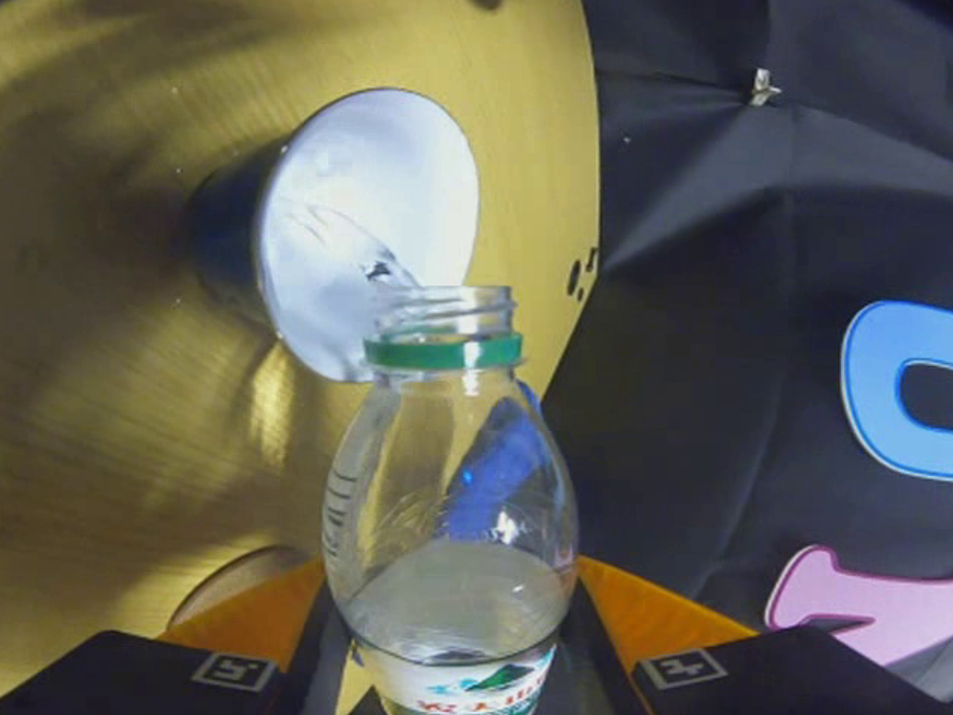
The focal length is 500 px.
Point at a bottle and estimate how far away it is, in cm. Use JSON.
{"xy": [453, 504], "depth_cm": 10.0}
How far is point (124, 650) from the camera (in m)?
0.074
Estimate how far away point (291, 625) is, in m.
0.101
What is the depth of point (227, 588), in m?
0.157
